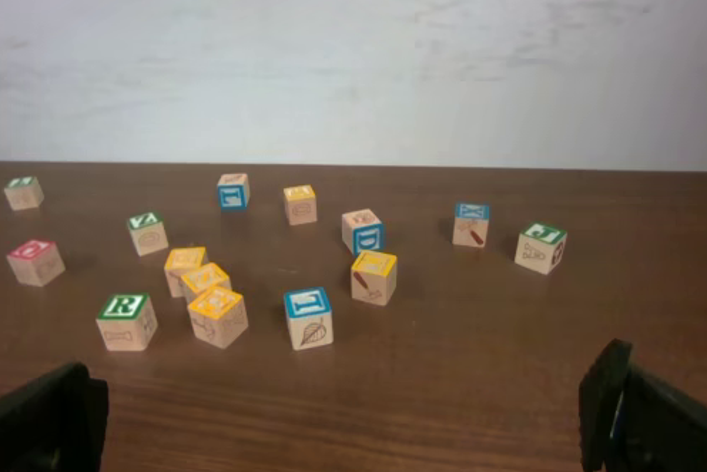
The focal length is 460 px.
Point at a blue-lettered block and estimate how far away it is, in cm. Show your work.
Location: (362, 226)
Opposite edges: (342, 235), (383, 227)
Size in the image = sqrt((383 - 342)^2 + (235 - 227)^2) = 42 px
Physical size ≈ 4.0 cm
Distance = focal length * physical size / size in the image = 460 * 4.0 / 42 = 43.8 cm
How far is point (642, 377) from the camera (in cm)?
7.9
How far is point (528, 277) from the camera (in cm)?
40.3
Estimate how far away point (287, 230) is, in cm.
49.7
